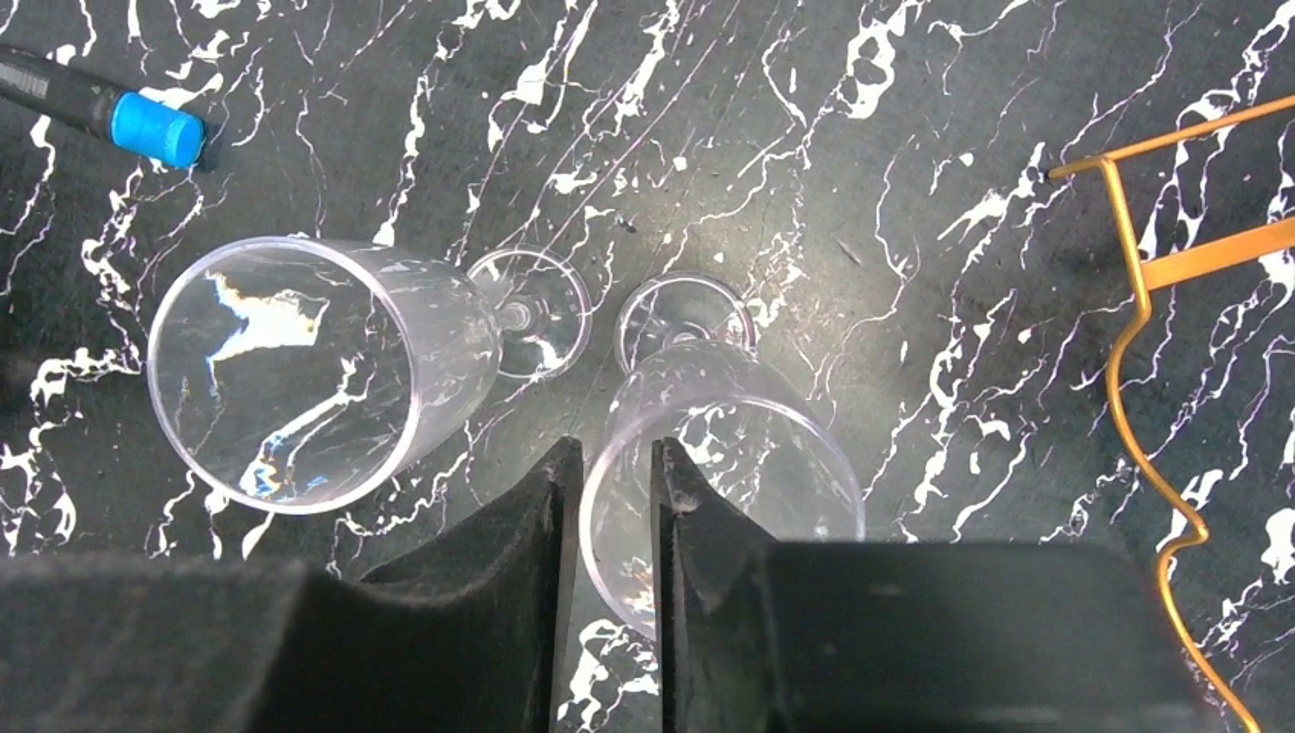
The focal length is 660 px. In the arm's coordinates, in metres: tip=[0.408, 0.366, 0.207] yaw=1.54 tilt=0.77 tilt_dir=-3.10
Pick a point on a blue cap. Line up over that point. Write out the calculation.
Blue cap: pixel (136, 122)
Spot straight below the gripper: (654, 371)
Gap right in the picture ≈ -0.242 m
Gap up in the picture ≈ 0.120 m
Picture right, in the arm's axes = (cos(yaw), sin(yaw)) = (cos(1.54), sin(1.54)) = (0.031, 1.000)
Picture up, in the arm's axes = (-sin(yaw), cos(yaw)) = (-1.000, 0.031)
Move = gap right · picture right + gap up · picture up = -0.242 · (0.031, 1.000) + 0.120 · (-1.000, 0.031) = (-0.128, -0.238) m
New position = tip + move = (0.408, 0.366) + (-0.128, -0.238) = (0.280, 0.128) m
Distance to move = √((-0.128)² + (-0.238)²) = 0.270 m
Lined up to begin with (within 0.02 m)? 0.270 ≥ 0.02, so no
